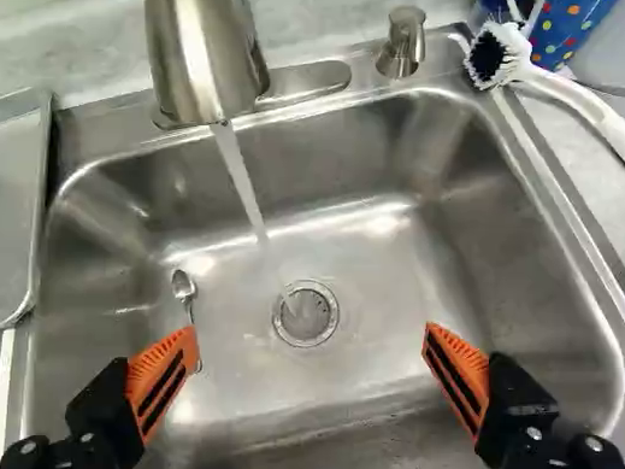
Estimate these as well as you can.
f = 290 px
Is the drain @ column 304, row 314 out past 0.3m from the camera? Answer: Yes.
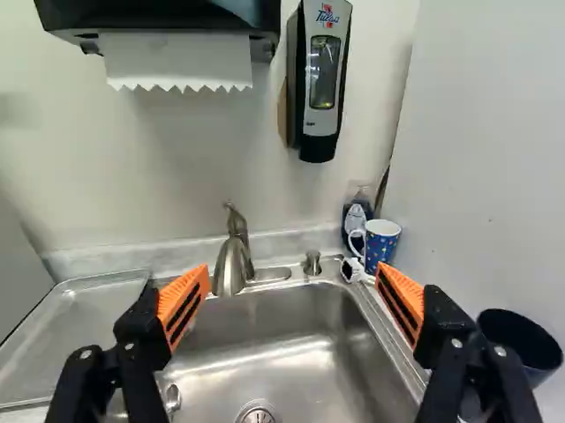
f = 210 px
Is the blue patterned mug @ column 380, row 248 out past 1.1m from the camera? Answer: No.
